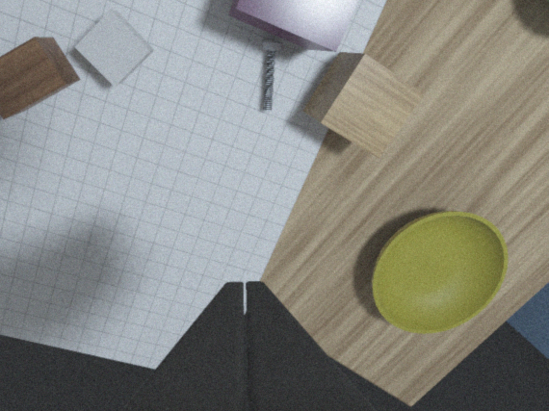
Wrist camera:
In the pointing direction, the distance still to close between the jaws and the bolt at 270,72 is 164mm.
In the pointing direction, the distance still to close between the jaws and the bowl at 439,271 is 161mm.
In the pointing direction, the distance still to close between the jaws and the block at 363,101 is 133mm.
